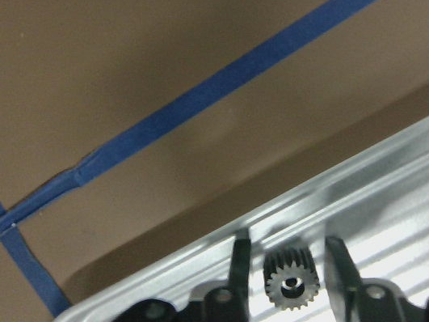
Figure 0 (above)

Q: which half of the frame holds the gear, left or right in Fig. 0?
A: Right
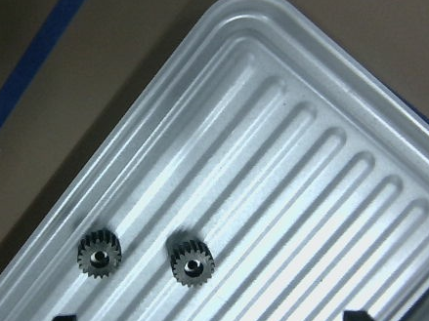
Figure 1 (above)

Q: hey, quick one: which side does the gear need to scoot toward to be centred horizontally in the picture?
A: Right
